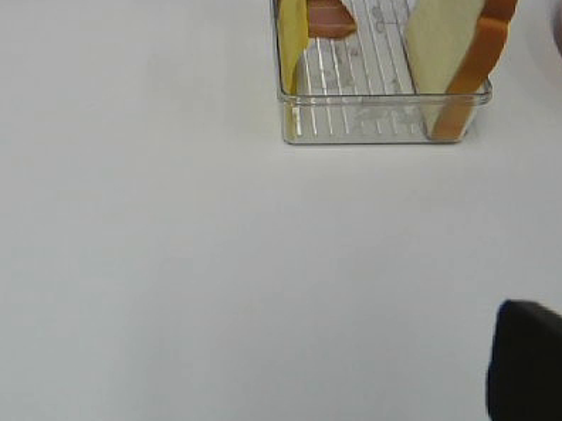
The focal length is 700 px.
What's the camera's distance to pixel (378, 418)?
The camera is 36.8 cm from pixel (378, 418).
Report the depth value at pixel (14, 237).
Around 41.5 cm.
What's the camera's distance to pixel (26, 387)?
It's about 36.0 cm away.
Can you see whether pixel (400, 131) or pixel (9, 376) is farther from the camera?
My answer is pixel (400, 131).
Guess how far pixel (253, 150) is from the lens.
The camera is 47.2 cm from pixel (253, 150).
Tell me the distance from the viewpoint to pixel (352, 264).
Maybe 42.3 cm.
